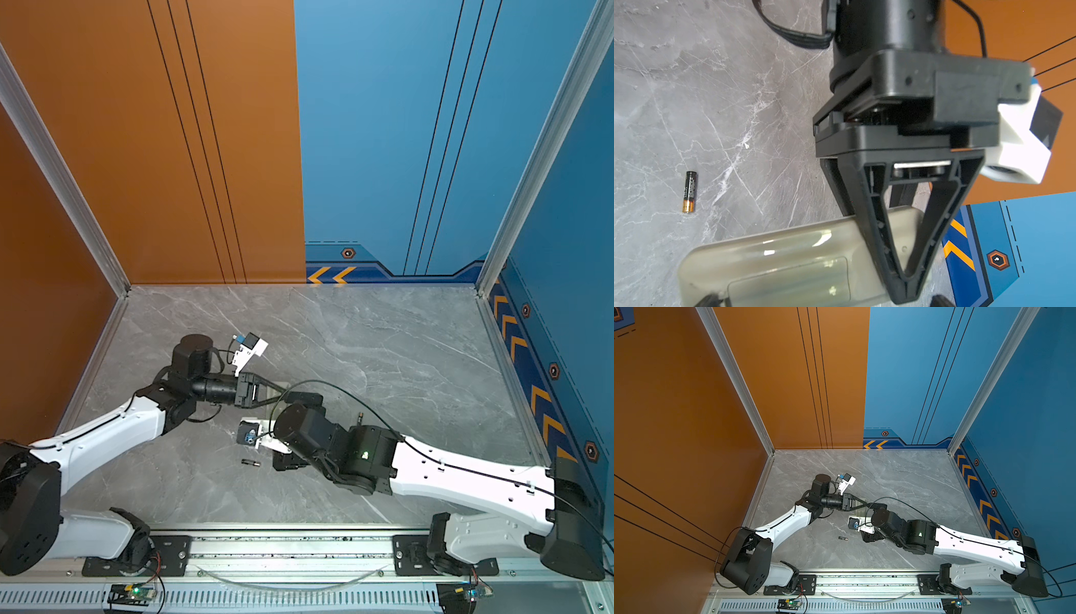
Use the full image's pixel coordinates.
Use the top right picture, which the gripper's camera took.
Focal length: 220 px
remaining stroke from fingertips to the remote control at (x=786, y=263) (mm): 15
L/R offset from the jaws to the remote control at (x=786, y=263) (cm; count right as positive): -2
